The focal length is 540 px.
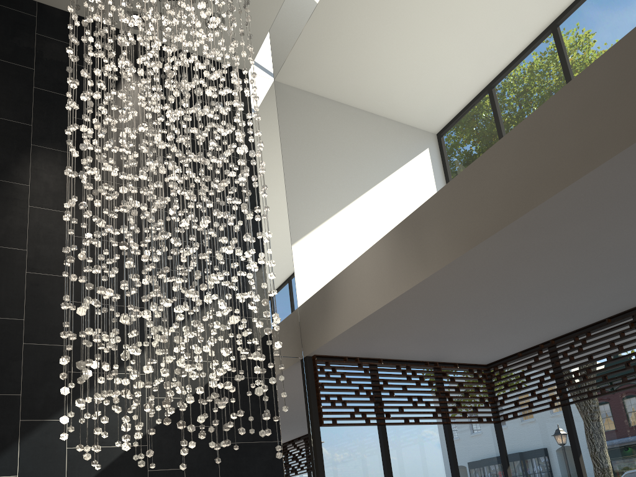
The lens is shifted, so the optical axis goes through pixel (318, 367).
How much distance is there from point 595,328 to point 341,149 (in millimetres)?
3256

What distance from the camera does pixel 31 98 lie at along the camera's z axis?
437cm

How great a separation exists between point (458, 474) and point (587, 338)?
1770mm

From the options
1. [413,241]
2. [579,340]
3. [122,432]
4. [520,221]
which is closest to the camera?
[520,221]

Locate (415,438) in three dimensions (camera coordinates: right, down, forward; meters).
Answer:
(0.96, 0.71, 5.30)

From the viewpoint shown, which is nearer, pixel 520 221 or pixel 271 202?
pixel 520 221

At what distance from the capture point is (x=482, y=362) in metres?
5.84

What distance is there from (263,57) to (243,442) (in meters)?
3.93

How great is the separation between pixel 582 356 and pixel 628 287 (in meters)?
1.01

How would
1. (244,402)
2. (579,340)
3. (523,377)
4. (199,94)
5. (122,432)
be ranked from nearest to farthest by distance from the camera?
1. (199,94)
2. (122,432)
3. (244,402)
4. (579,340)
5. (523,377)

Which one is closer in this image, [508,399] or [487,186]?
[487,186]

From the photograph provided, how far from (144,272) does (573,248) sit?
2630 millimetres

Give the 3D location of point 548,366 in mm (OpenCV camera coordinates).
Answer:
(2304, -10, 5349)

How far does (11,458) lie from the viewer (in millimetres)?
3586

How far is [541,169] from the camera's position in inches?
108

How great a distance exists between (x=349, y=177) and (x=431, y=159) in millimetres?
1441

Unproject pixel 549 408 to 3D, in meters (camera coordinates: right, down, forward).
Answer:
(2.26, 0.41, 5.22)

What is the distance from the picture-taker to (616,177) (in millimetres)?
2586

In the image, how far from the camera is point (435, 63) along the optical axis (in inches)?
228

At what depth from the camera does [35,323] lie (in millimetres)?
3900

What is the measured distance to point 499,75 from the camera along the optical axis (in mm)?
6028

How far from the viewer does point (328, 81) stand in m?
5.87

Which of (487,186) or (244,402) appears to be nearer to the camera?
(487,186)
